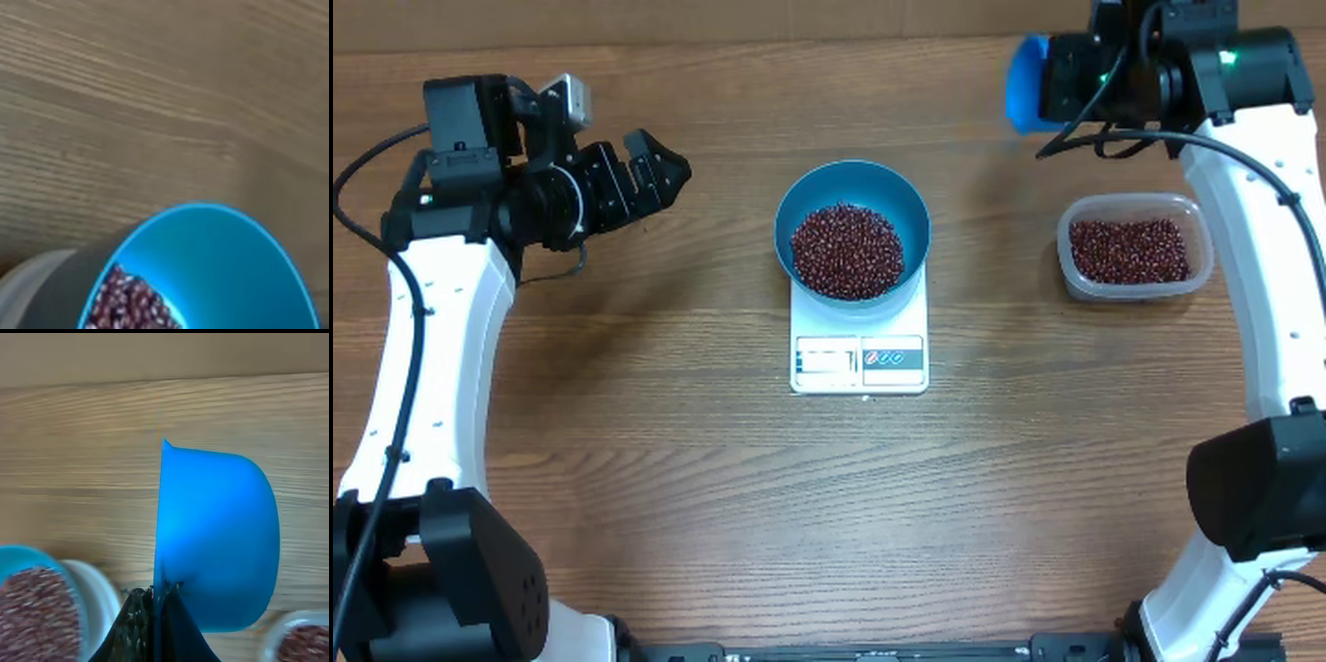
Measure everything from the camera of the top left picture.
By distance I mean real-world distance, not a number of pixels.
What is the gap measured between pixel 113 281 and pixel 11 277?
4.8 centimetres

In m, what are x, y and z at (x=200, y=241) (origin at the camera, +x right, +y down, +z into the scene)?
(0.015, 0.035, 0.332)

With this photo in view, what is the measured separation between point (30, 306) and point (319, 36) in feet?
1.407

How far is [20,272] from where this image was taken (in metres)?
0.321

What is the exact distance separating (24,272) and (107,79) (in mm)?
151

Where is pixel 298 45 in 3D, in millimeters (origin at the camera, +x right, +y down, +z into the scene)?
(99, -91, 605)

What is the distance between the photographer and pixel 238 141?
52.2cm

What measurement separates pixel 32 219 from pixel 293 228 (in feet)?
0.826

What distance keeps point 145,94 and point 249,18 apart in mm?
142

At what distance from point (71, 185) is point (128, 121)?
67 millimetres

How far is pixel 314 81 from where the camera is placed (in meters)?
0.617

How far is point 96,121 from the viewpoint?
0.415 metres

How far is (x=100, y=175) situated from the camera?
16.08 inches

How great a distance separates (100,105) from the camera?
419mm

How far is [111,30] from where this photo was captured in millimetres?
439

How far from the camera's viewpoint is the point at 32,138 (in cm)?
37.4

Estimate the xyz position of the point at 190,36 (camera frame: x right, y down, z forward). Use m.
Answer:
(0.014, -0.085, 0.499)

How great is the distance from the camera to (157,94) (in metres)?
0.463
